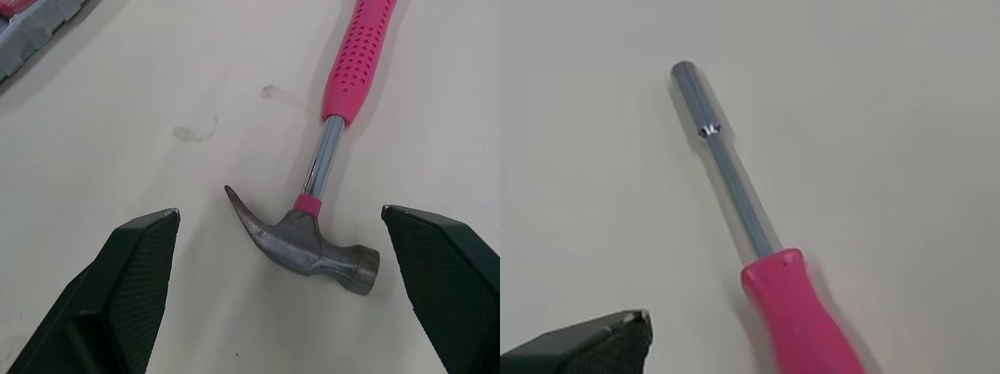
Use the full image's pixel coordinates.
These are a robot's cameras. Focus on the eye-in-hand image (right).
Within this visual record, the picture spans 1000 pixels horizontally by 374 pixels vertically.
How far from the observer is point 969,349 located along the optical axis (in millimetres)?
178

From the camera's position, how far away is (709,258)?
0.211 m

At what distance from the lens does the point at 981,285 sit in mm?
187

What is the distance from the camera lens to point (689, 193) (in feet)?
0.744

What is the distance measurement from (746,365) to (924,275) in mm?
55

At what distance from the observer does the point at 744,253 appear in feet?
0.689

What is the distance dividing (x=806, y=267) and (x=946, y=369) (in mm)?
45

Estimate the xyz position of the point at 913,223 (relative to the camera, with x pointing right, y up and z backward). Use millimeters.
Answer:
(47, -11, -204)

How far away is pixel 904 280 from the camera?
0.637 ft

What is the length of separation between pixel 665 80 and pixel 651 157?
34 millimetres

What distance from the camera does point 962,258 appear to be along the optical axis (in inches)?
7.62

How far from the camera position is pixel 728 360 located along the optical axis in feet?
0.629

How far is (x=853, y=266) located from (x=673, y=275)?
0.052m

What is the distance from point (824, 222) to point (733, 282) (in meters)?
0.032

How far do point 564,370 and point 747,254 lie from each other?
13.6 centimetres

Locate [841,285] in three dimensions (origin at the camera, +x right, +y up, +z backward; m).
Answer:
(0.025, -0.028, -0.198)

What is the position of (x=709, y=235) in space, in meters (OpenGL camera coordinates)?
(-0.012, -0.015, -0.216)

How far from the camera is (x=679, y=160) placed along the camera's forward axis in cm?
23.6
